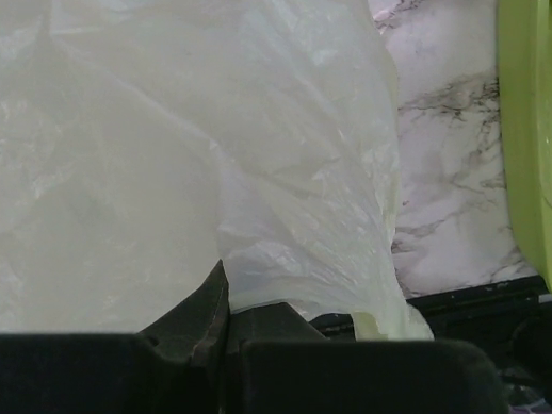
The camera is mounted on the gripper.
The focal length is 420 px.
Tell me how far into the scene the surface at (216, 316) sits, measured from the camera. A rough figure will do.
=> 0.09 metres
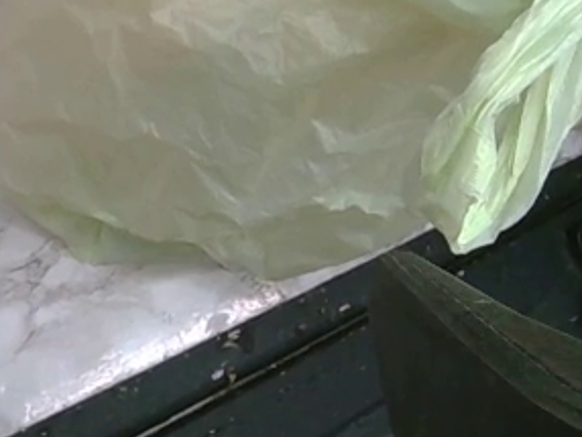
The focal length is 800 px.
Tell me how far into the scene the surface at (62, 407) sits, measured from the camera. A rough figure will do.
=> 0.34 metres
